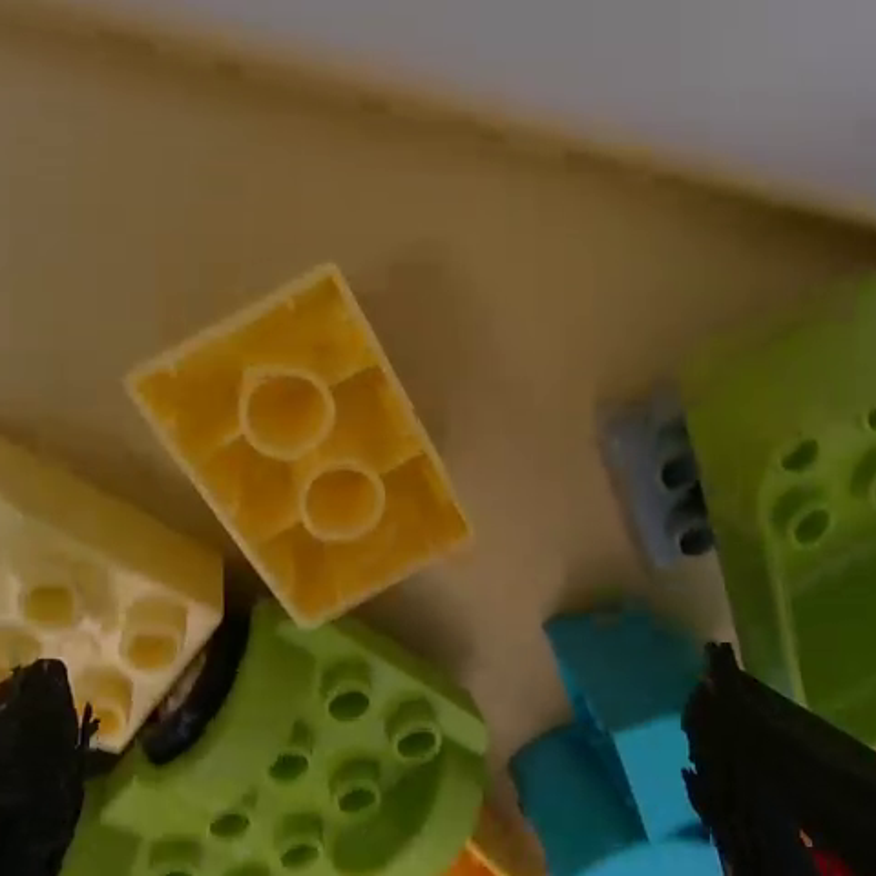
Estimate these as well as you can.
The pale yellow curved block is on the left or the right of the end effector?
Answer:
Left
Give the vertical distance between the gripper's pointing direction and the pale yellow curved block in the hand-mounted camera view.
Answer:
Up: 0.5 cm
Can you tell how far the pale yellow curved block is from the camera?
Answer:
11.0 cm
